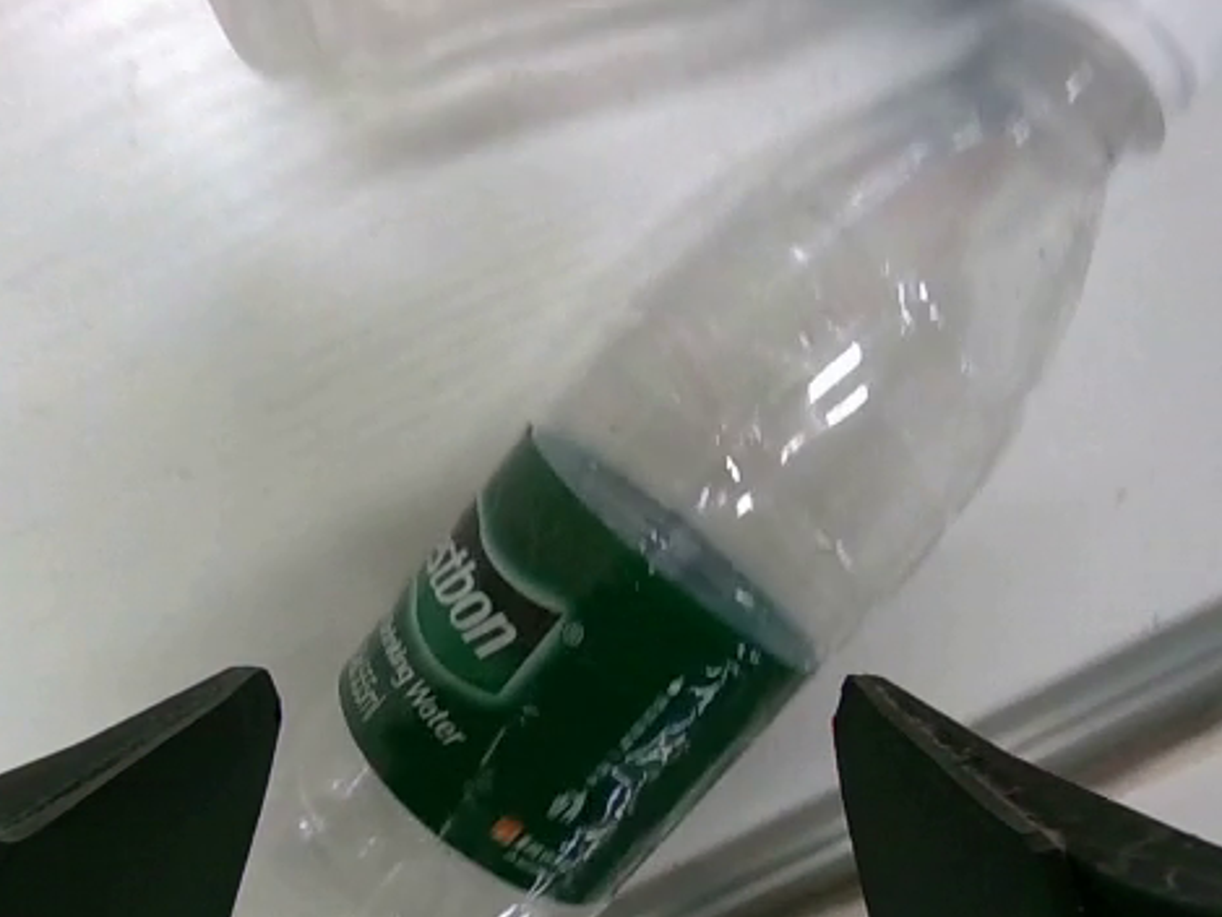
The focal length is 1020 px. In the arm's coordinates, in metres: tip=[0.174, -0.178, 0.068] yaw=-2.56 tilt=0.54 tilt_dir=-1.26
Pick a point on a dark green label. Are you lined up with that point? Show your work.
Dark green label: at (608, 652)
Where the gripper would land: (559, 695)
Gap right in the picture ≈ 0.007 m
Gap up in the picture ≈ 0.010 m
Picture right, in the arm's axes = (cos(yaw), sin(yaw)) = (cos(-2.56), sin(-2.56)) = (-0.836, -0.549)
Picture up, in the arm's axes = (-sin(yaw), cos(yaw)) = (0.549, -0.836)
Move = gap right × picture right + gap up × picture up = 0.007 × (-0.836, -0.549) + 0.010 × (0.549, -0.836) = (0.000, -0.012) m
New position = tip + move = (0.174, -0.178) + (0.000, -0.012) = (0.174, -0.190) m
Length of the move = √(0.000² + (-0.012)²) = 0.012 m
Lined up (within 0.02 m)? 0.012 < 0.02, so yes
